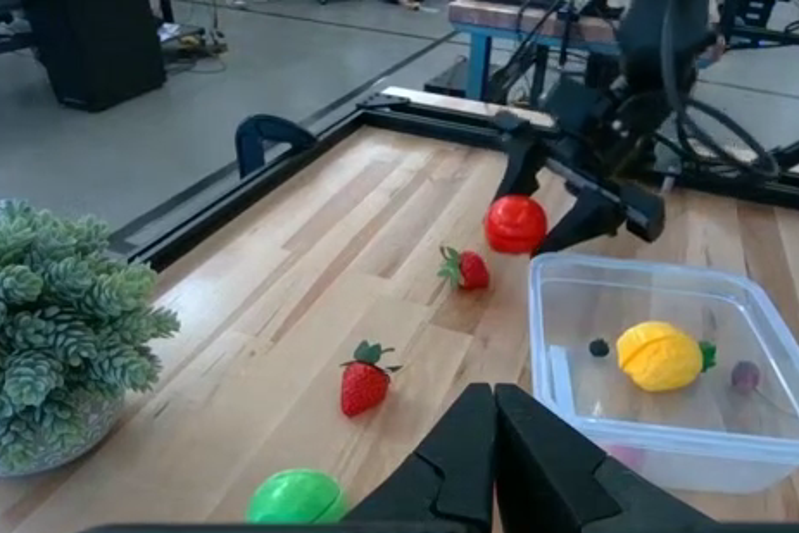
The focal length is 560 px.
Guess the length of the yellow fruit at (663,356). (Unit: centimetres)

Roughly 7 cm.

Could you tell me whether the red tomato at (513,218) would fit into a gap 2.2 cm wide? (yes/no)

No.

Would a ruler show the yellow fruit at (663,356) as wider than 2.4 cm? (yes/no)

Yes.

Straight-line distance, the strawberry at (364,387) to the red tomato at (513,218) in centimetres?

Roughly 20 cm.

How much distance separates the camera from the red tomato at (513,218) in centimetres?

Roughly 47 cm.

